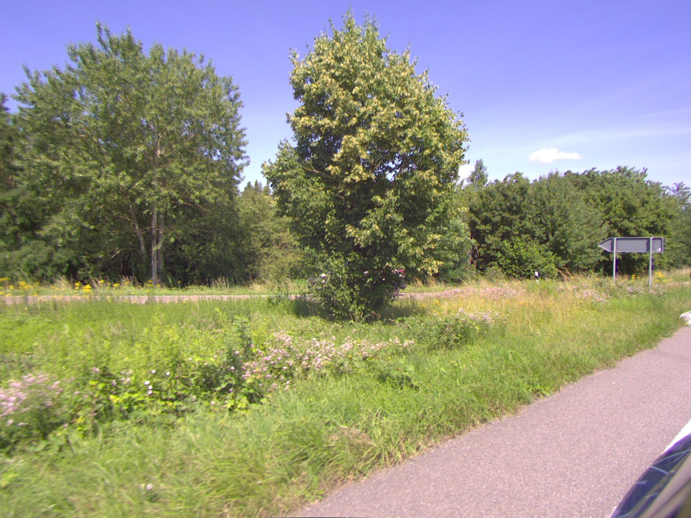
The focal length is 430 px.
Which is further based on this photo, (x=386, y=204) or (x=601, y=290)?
(x=601, y=290)

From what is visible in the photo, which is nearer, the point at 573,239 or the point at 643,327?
the point at 643,327

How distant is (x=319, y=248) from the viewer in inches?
409

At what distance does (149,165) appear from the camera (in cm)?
2664

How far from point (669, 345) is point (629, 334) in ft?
2.22

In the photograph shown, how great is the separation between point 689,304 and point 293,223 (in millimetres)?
10706

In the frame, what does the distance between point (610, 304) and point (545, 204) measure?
26886mm

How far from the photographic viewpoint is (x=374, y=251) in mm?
9460

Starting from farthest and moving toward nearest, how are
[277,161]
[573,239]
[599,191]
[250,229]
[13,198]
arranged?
1. [599,191]
2. [250,229]
3. [573,239]
4. [13,198]
5. [277,161]

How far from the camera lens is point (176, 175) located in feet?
86.7

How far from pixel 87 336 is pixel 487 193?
35.4 m

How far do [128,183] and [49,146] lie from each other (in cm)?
440

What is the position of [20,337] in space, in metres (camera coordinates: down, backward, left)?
(1.75, -9.42, 7.46)

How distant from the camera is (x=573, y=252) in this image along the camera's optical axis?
35.7 meters

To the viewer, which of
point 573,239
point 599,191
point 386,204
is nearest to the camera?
point 386,204

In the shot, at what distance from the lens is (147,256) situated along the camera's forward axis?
27.4 m

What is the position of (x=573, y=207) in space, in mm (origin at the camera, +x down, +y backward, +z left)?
(-3918, -35004, -17948)

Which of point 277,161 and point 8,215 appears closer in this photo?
point 277,161

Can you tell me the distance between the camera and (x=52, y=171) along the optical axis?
22559 millimetres

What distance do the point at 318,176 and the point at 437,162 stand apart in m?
2.64

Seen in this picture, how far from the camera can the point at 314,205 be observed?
31.1 ft

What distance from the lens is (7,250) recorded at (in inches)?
1048

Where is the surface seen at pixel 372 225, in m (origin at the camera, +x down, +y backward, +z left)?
(-0.62, -8.41, -0.53)
